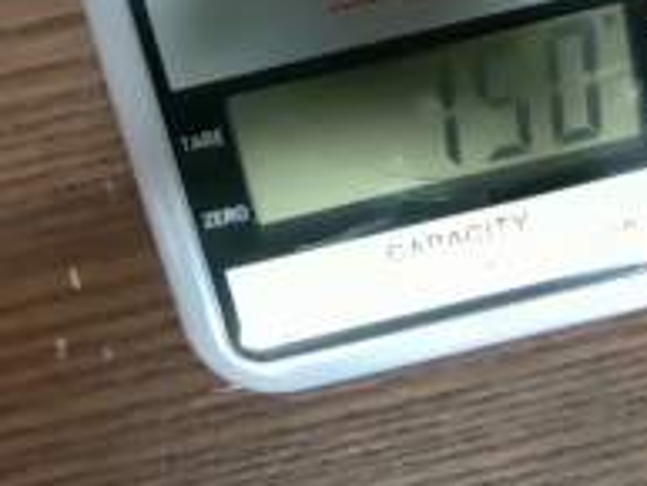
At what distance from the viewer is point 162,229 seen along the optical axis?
0.470 feet

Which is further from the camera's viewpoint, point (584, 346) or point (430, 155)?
point (584, 346)

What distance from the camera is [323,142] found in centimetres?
13.9

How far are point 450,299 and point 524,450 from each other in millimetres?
35

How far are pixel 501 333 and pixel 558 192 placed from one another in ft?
0.070

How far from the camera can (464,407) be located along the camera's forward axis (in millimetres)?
167

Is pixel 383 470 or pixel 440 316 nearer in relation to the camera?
pixel 440 316

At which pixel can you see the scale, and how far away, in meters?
[460, 125], 0.139 meters

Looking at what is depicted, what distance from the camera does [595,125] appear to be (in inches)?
5.48

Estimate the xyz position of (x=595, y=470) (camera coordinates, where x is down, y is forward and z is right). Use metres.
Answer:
(0.035, 0.169, 0.042)

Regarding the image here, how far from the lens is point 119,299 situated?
163 mm

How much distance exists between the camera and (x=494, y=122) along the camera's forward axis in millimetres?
139

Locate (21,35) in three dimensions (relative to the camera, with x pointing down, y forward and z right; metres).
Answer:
(-0.029, 0.154, -0.042)

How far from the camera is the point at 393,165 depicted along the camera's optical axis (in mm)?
141

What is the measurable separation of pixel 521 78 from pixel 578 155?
0.043 feet

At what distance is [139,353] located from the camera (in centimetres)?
16.5
